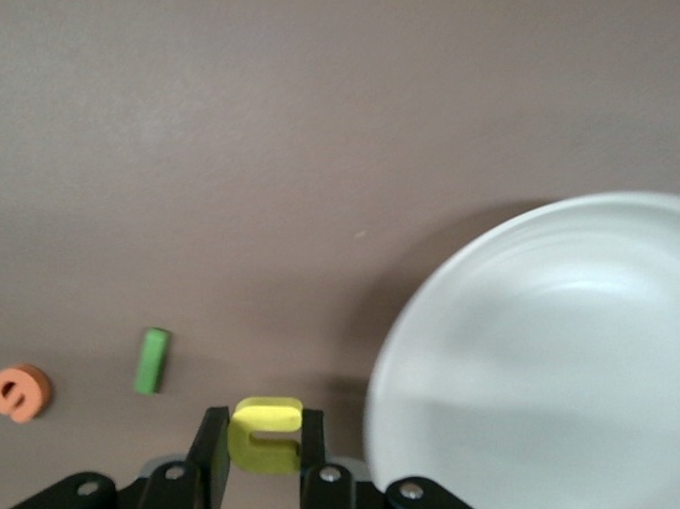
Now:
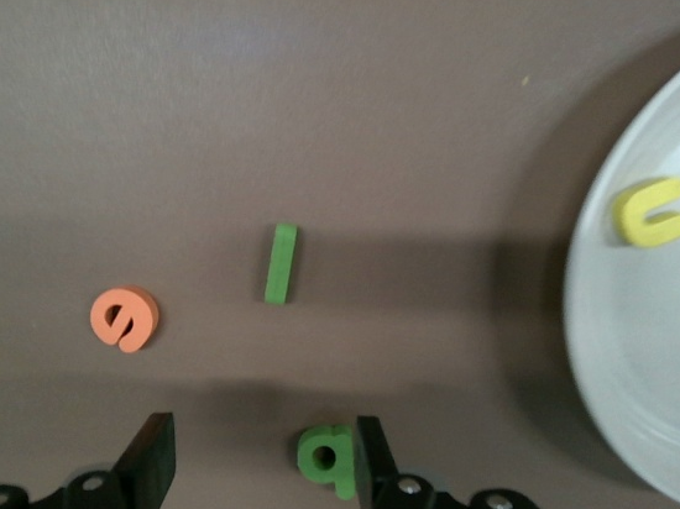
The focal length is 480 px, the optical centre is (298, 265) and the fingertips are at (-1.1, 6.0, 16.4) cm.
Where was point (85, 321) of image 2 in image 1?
out of view
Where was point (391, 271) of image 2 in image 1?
[242, 375]
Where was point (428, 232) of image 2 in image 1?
[273, 348]
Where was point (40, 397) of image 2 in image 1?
out of view
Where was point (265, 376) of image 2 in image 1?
[134, 450]
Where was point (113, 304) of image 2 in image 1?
[8, 381]
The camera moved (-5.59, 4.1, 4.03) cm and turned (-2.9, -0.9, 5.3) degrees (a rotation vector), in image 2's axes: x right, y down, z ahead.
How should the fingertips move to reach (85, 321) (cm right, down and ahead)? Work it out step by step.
Match in image 1: out of view, so can't triangulate
Depth by eye ≈ 20.1 cm
Right of the camera = (x - centre x) · depth / focal length = (85 - 298) · 20.1 / 480 = -8.9 cm
Down from the camera = (y - centre y) · depth / focal length = (321 - 265) · 20.1 / 480 = 2.3 cm
Offset = (right, down, depth) - fingertips = (-8.9, 2.3, 20.1) - (-1.1, 6.0, 16.4) = (-7.8, -3.7, 3.7) cm
Between the fingers? no
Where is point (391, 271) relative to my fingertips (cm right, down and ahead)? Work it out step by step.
Match in image 1: (242, 375)
Lens distortion: small
Without the rotation = (242, 375) rotated by (2.9, 0.9, -5.3) degrees = (259, 354)
Parallax in x = 259 - 391 = -132 px
Pixels from centre = 259 - 298 = -39 px
Depth = (focal length · move right - pixels from centre · move ahead) / parallax = (480 · (-5.59) - (-39) · 4.03) / (-132) = (-2683.2 - (-157.17)) / (-132) = -2526.03 / (-132) = 19.1 cm
Right of the camera = (x - centre x) · depth / focal length = (391 - 298) · 19.1 / 480 = 3.7 cm
Down from the camera = (y - centre y) · depth / focal length = (271 - 265) · 19.1 / 480 = 0.2 cm
Offset = (right, down, depth) - fingertips = (3.7, 0.2, 19.1) - (-1.1, 6.0, 16.4) = (4.8, -5.8, 2.7) cm
Between the fingers? no
